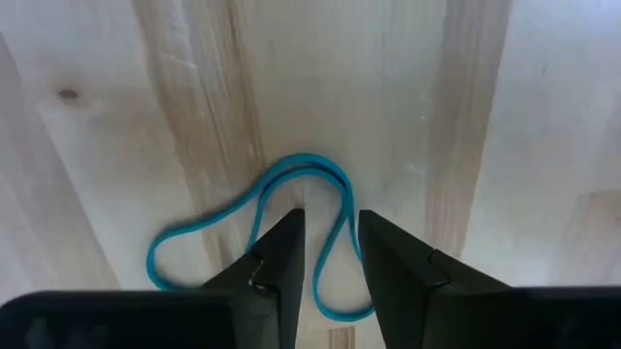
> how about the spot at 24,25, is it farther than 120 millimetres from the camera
Nope.
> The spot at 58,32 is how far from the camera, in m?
Looking through the camera, the spot at 58,32 is about 0.077 metres away.
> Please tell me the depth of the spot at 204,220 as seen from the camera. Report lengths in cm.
The range from the camera to the spot at 204,220 is 10.4 centimetres.
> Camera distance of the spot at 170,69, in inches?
The spot at 170,69 has a depth from the camera of 3.3 inches.
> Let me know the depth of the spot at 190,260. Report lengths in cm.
The range from the camera to the spot at 190,260 is 11.1 centimetres.
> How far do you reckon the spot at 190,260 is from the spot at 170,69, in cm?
A string stretched from the spot at 190,260 to the spot at 170,69 would measure 6.5 centimetres.
